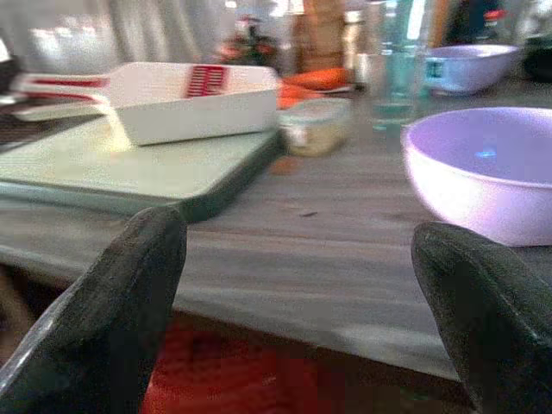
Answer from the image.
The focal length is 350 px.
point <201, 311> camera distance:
22.1 centimetres
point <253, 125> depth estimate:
41.3 centimetres
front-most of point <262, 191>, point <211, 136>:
point <262, 191>
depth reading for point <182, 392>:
47.8 centimetres
